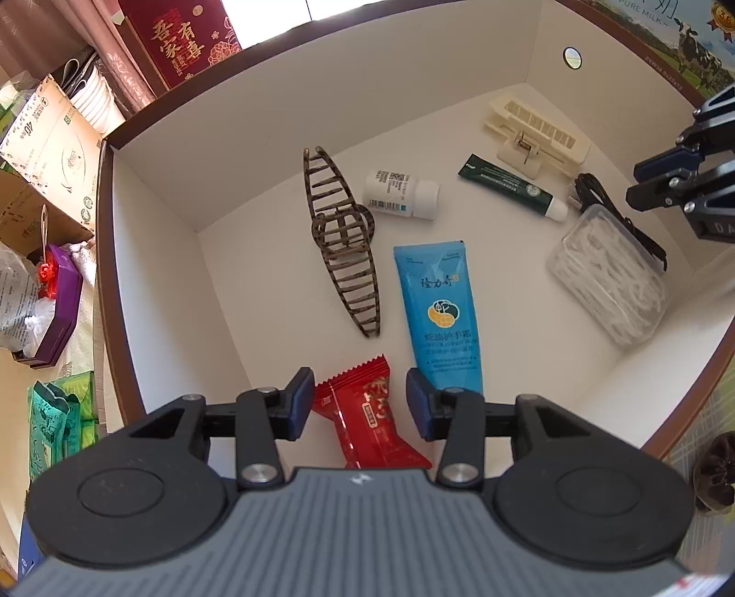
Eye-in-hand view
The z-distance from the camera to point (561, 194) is 0.220 m.
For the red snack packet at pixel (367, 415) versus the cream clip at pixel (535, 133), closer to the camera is the red snack packet.
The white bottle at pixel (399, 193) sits 0.208 m from the camera.
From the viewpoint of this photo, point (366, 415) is 0.166 m away.
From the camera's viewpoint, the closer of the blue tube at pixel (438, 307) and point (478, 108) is the blue tube at pixel (438, 307).
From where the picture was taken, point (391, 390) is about 0.190 m away.
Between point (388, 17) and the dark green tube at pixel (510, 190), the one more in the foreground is point (388, 17).
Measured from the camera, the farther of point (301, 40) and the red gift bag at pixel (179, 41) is the red gift bag at pixel (179, 41).
